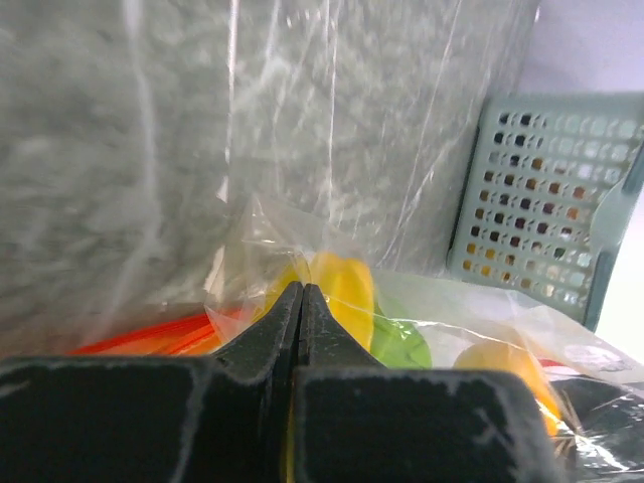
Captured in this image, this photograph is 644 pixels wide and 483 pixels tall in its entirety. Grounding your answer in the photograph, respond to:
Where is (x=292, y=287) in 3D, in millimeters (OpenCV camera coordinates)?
(-10, 15, 137)

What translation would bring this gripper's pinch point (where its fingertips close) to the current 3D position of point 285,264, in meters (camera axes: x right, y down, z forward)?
(-0.018, -0.009, 0.042)

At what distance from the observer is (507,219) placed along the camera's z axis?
44.9cm

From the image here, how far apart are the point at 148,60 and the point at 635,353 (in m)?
0.796

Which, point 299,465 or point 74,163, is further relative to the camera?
point 74,163

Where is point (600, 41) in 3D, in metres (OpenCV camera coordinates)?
(0.423, -0.306, 0.590)

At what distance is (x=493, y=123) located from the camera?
0.448 m

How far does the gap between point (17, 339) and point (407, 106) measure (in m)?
0.260

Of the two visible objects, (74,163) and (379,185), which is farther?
(379,185)

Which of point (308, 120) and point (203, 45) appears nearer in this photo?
point (203, 45)

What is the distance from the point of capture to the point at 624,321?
632mm

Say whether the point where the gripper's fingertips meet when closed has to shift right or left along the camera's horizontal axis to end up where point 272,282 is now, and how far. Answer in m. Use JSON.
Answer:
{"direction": "left", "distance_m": 0.024}

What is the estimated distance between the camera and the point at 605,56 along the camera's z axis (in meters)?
0.589

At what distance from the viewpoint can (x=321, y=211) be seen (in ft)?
0.737

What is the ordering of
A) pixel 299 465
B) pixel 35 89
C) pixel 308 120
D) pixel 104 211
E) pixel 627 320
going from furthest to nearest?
pixel 627 320, pixel 308 120, pixel 104 211, pixel 35 89, pixel 299 465

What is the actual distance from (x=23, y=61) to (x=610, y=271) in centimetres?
46.9

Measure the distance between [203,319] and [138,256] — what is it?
0.043 m

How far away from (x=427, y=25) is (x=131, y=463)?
31.2cm

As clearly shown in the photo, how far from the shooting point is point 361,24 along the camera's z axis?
0.684ft

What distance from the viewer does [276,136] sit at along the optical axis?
0.577 feet

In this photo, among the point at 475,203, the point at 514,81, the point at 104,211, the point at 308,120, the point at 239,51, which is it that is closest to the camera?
the point at 104,211

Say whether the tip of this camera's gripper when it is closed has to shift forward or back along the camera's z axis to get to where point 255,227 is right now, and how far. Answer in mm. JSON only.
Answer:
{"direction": "forward", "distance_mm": 31}

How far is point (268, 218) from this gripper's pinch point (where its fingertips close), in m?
0.054

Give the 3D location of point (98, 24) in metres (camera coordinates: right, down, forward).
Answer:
(-0.060, -0.059, 0.105)

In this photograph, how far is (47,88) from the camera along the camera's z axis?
0.325ft

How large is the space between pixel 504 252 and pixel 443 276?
0.286 ft

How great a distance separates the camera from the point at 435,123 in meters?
0.342
